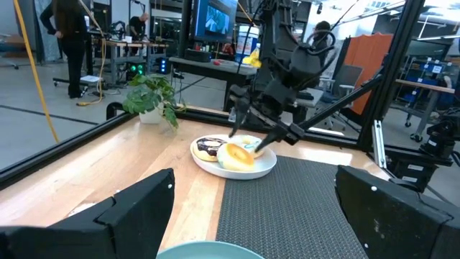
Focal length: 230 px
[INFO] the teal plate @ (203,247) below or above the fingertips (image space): below
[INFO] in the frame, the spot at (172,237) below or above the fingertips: below
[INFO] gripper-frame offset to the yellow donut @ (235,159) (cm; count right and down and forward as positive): -0.4, +16.1, +33.4
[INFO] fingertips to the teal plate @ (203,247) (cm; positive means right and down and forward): -4.5, +17.1, +11.9
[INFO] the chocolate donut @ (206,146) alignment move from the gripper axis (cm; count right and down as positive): -6.7, +15.0
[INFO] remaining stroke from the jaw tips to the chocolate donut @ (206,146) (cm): 37.7
